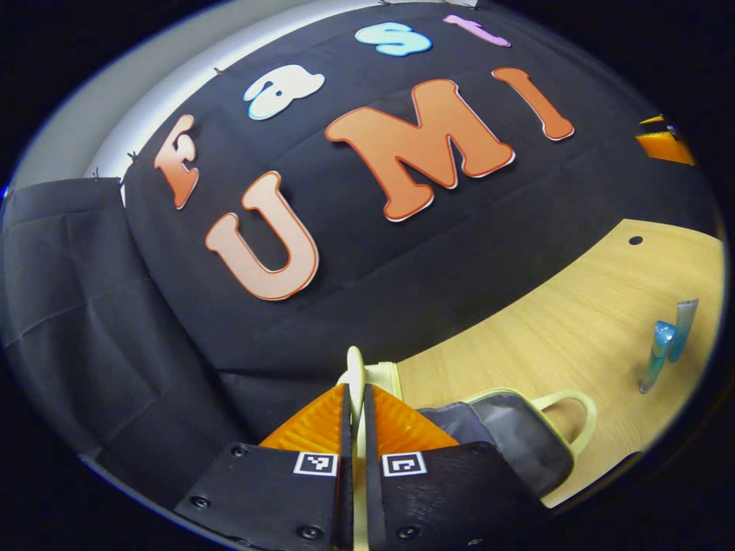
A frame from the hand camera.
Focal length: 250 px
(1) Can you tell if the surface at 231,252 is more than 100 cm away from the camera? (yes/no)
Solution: no
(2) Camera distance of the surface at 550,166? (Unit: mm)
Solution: It's roughly 477 mm from the lens.
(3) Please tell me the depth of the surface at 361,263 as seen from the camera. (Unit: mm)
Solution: Depth: 615 mm.
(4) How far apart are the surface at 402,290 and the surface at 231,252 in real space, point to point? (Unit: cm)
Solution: They're about 49.8 cm apart.
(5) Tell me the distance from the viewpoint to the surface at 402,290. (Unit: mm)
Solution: Estimated at 641 mm.
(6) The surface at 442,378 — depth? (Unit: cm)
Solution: Around 56.2 cm.
